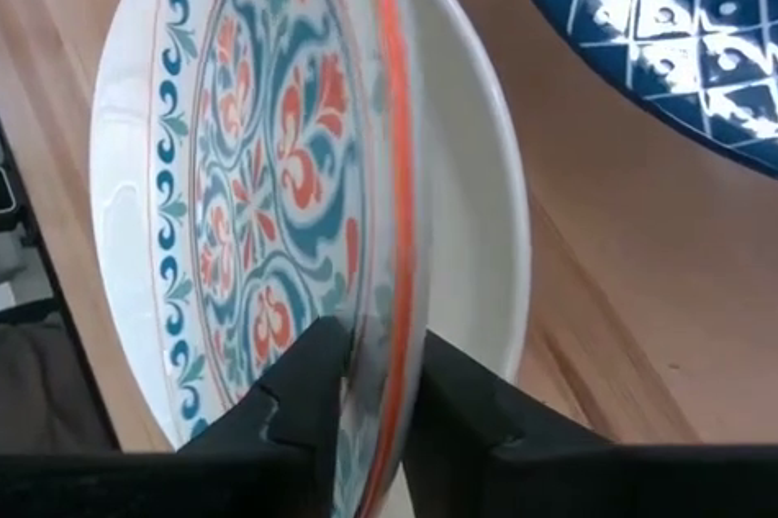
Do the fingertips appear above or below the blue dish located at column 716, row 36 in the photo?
The fingertips appear below the blue dish located at column 716, row 36 in the photo.

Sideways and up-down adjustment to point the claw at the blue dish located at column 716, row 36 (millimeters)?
Getting the TCP in line with the blue dish located at column 716, row 36 takes 61 mm right and 58 mm up.

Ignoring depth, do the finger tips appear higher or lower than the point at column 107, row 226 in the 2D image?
In the 2D image, the finger tips appear lower than the point at column 107, row 226.

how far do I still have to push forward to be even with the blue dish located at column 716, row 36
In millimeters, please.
Along the gripper's pointing direction, the blue dish located at column 716, row 36 lies ahead of the fingertips by 10 mm.

